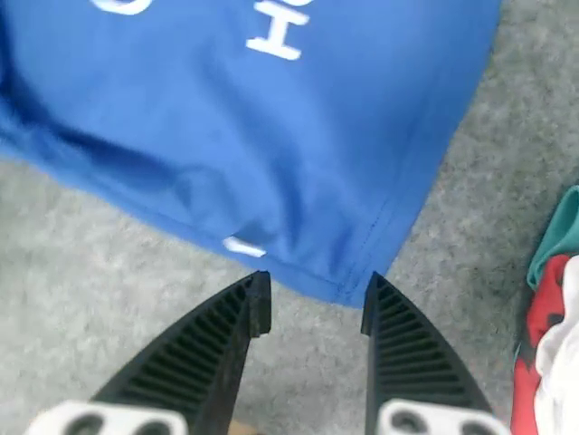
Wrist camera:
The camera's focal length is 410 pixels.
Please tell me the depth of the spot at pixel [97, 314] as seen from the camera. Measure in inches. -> 8.6 in.
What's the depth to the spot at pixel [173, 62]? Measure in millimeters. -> 182 mm.
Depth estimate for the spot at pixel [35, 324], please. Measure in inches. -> 8.7 in.
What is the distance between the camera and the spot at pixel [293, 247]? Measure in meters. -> 0.207 m.
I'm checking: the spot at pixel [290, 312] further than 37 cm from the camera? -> Nope.
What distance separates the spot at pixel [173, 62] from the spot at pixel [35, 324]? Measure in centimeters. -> 15.8 cm.
